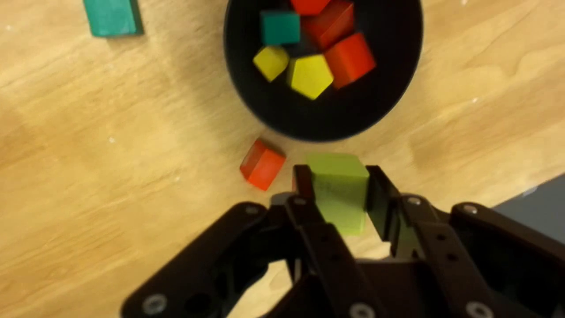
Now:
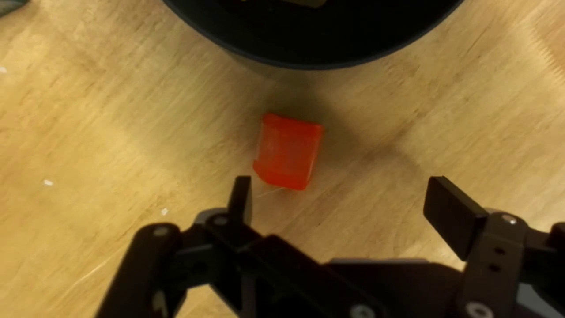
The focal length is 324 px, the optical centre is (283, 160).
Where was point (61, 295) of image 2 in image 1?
[90, 210]
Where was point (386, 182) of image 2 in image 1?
hidden
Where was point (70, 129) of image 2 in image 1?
[138, 113]
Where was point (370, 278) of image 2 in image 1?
on the gripper
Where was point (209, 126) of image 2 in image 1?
[222, 137]
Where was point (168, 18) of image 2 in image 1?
[221, 70]
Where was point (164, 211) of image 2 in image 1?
[177, 178]
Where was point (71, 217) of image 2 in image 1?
[117, 164]
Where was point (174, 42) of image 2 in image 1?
[219, 85]
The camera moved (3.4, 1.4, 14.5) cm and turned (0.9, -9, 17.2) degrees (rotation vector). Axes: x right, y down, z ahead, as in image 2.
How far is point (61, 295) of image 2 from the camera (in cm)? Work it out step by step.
Same point in image 1: (90, 210)
Lens distortion: small
With the camera's turn undone = (90, 210) rotated by (-0.9, 9, -17.2) degrees = (174, 255)
Parallax in x = 174 - 61 = 113 px
Pixels from centre = 174 - 283 = -109 px
Depth = (focal length × move right - pixels from centre × move ahead) / parallax = (324 × 3.4 - (-109) × 14.5) / 113 = (1101.6 - (-1580.5)) / 113 = 2682.1 / 113 = 23.7 cm
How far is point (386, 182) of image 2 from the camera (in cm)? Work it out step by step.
Same point in image 1: hidden, so can't triangulate
Estimated depth ≈ 22.5 cm
